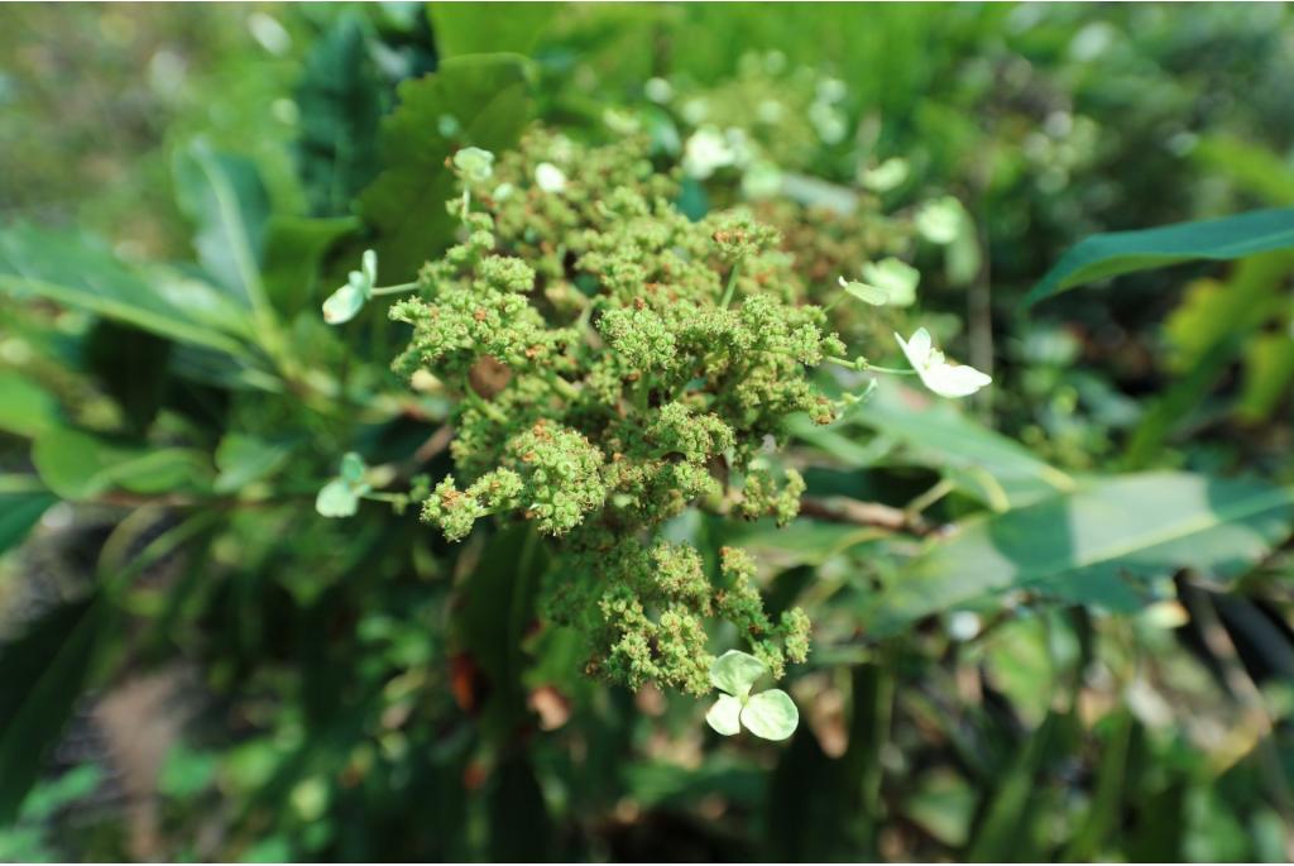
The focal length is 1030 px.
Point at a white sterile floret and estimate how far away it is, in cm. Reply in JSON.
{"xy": [939, 368], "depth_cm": 24.0}
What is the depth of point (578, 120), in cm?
39.8
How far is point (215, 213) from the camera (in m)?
0.421
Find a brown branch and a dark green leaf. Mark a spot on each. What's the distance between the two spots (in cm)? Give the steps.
Brown branch: pixel (862, 515), depth ≈ 36.0 cm
Dark green leaf: pixel (427, 151), depth ≈ 31.1 cm
Gap across the image ≈ 18.2 cm
Depth gap = 36.0 − 31.1 = 4.9 cm
Total distance = √(gap across the image² + depth gap²) = √(18.2² + 4.9²) = 18.8 cm
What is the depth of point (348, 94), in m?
0.366
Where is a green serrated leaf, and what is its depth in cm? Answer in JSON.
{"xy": [338, 115], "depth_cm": 37.0}
